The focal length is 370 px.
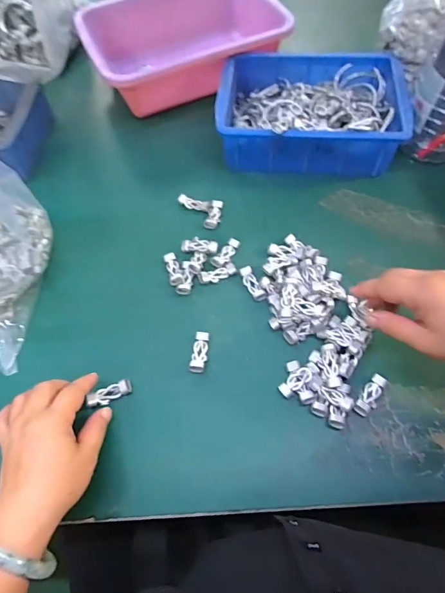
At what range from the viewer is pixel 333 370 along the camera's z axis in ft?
1.203

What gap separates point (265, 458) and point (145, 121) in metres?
0.528

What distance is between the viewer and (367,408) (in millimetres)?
355

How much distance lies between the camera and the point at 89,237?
46.6 cm

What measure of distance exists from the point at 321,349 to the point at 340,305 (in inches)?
2.37

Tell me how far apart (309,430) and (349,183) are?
33.6cm

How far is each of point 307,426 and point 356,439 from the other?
4.6 cm

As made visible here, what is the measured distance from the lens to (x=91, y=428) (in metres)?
0.334

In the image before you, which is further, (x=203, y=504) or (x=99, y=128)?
(x=99, y=128)

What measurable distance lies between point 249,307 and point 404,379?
0.577ft

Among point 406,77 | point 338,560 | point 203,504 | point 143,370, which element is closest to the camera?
point 338,560

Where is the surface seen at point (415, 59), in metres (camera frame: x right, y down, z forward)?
(0.264, -0.323, 0.505)

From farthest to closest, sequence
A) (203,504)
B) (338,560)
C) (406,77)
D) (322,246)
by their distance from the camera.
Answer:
(406,77)
(322,246)
(203,504)
(338,560)

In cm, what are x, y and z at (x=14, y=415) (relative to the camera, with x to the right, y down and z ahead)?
(-18.2, 10.4, 32.3)

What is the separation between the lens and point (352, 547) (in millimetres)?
246

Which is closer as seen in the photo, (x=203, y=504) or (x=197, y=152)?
(x=203, y=504)

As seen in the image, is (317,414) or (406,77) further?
(406,77)

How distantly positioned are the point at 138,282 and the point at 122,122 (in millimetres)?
319

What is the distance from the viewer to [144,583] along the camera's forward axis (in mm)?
343

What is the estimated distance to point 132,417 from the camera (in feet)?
1.221

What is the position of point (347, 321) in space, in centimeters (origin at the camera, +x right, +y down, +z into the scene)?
(13.5, 2.7, 40.1)

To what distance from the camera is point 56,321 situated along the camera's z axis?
16.32 inches

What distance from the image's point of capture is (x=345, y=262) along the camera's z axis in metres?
0.452
